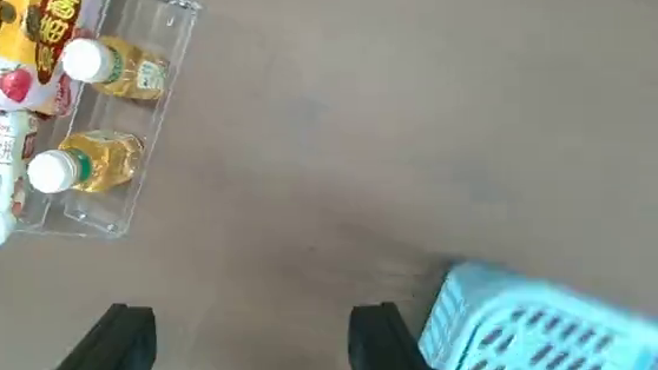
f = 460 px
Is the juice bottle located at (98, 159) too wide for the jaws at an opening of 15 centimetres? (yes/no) No
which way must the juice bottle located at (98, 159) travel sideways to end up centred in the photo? Right
